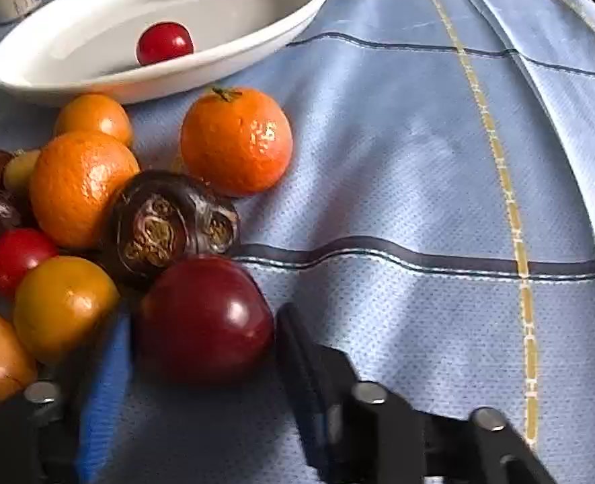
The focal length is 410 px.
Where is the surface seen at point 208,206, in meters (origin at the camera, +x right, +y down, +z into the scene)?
(-0.030, -0.012, 0.135)

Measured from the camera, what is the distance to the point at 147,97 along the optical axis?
192mm

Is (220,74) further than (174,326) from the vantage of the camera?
Yes

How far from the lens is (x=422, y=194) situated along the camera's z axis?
0.166 m

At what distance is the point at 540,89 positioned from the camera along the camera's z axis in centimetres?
20.8

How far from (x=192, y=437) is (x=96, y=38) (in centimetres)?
30.9

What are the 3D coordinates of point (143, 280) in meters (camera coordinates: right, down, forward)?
(-0.051, 0.013, 0.130)

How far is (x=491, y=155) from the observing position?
17.9cm

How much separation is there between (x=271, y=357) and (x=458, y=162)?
121 millimetres

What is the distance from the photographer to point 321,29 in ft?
0.822

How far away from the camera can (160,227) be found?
5.09 inches

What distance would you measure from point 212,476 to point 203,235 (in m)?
0.076

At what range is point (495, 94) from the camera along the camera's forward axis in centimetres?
20.8

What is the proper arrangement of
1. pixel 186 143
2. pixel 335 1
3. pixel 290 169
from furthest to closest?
pixel 335 1 → pixel 290 169 → pixel 186 143

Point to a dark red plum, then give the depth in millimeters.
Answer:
(204, 318), 103 millimeters

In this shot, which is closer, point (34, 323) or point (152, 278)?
point (34, 323)

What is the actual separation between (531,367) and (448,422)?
6.4 cm

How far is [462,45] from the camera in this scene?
242 mm
